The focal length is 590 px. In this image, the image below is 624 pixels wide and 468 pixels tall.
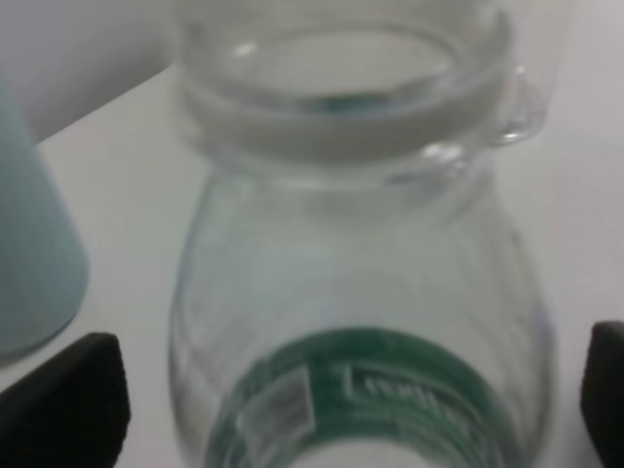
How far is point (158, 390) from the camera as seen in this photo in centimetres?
19.9

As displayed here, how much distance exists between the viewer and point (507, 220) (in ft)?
0.841

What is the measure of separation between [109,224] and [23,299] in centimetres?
7.0

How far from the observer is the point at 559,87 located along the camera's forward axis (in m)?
0.354

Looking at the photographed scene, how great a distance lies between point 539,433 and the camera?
17.7 centimetres

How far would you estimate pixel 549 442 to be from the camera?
0.175 metres

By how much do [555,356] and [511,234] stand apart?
0.064 metres

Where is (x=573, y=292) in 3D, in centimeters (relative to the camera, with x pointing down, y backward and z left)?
(2.3, -22.1, -9.7)

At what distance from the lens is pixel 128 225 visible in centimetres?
27.4

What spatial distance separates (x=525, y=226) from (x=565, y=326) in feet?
0.185

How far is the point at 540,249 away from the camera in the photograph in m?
0.242

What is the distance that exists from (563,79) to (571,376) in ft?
0.752

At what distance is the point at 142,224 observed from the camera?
0.274 meters

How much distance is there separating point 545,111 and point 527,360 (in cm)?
18.1

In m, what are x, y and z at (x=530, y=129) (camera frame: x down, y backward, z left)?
(-0.054, -0.317, -0.116)

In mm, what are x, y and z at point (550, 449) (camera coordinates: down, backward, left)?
(64, -173, -69)

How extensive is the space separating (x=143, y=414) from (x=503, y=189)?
182mm

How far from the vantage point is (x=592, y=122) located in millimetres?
319
